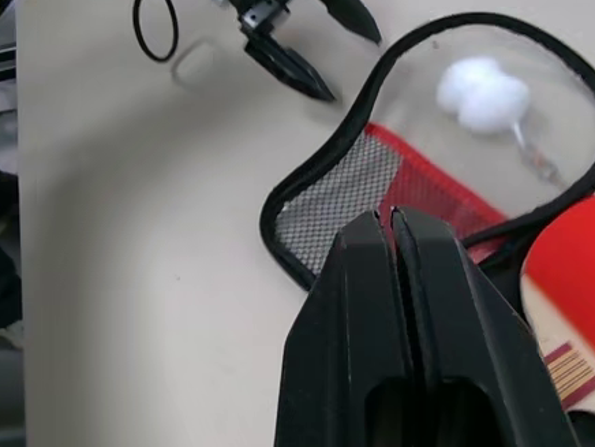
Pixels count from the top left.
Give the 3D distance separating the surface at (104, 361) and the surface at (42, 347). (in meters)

approximately 0.039m

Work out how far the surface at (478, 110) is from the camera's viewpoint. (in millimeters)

approximately 377mm

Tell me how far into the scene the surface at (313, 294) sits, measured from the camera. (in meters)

approximately 0.076m

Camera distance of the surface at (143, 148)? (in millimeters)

approximately 408mm

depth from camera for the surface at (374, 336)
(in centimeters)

approximately 6.3cm

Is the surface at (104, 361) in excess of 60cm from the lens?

no

